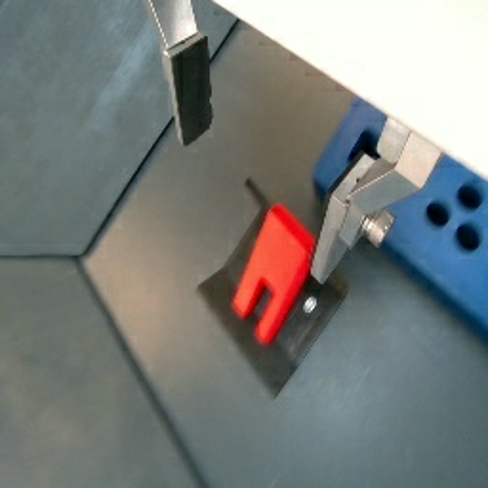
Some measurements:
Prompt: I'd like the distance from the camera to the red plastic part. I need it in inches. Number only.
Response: 10.8

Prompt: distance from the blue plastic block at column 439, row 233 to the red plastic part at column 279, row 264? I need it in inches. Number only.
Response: 5.4

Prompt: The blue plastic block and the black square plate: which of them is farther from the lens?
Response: black square plate

